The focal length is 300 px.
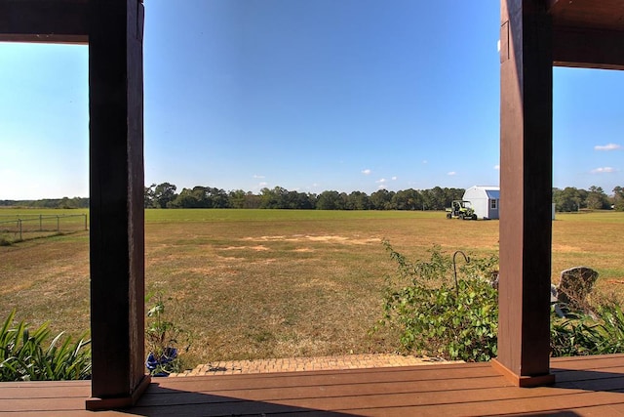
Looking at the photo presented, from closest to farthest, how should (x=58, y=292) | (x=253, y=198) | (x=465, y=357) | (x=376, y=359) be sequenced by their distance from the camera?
(x=465, y=357), (x=376, y=359), (x=58, y=292), (x=253, y=198)

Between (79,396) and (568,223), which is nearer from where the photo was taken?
(79,396)

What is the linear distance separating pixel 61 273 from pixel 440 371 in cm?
913

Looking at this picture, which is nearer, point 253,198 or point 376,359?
point 376,359

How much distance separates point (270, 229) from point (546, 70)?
19741 mm

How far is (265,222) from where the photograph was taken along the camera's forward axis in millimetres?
27312

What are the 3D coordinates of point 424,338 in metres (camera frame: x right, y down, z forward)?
(1.01, 1.16, 2.71)

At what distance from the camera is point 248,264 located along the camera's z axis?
895cm

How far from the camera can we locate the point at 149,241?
1412 cm

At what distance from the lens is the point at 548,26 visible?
1.41 metres

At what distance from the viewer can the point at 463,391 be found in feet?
4.48

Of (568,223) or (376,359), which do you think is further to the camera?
(568,223)

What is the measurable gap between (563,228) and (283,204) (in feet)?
98.1

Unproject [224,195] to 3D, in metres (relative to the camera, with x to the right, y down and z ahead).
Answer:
(-9.22, -1.34, 32.00)

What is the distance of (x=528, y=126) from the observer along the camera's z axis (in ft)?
4.58

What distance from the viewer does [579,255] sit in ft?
30.5

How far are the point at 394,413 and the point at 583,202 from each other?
41.5 m

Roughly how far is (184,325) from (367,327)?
8.31ft

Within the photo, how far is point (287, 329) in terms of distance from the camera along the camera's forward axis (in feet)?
13.5

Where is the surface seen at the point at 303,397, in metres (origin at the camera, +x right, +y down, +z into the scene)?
(-0.04, 0.84, 1.34)

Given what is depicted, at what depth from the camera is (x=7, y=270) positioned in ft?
25.8

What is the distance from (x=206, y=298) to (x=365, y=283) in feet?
10.6

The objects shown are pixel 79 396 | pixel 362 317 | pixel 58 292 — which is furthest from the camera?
pixel 58 292
